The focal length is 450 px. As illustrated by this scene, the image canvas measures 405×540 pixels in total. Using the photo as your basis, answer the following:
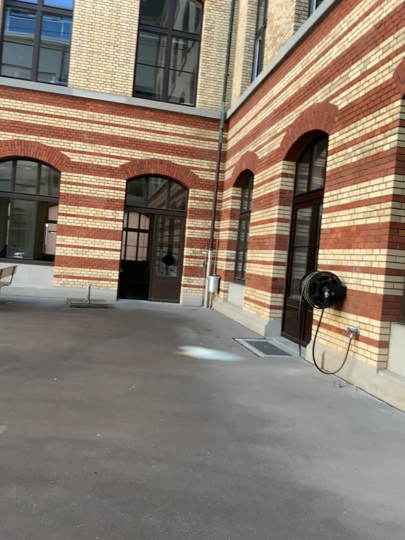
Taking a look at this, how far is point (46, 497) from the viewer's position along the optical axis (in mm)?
2447

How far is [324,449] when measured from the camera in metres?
3.27

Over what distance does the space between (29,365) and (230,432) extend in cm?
258

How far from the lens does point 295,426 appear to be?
3676 millimetres

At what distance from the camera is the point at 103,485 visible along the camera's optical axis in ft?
8.54

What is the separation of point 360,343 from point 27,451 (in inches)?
140

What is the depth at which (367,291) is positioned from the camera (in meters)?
4.99

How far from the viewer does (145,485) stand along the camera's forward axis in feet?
8.64

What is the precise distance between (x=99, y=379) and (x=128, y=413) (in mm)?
974

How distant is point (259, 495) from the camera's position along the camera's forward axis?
2.58 m

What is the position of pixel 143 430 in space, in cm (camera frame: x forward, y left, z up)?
(343, 46, -123)

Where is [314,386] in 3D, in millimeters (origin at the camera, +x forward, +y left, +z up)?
(4758, -1173, -1243)

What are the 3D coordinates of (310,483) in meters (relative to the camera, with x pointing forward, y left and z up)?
(2.77, -0.66, -1.32)

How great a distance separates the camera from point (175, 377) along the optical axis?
15.9 ft

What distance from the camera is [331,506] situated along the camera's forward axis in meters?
2.52
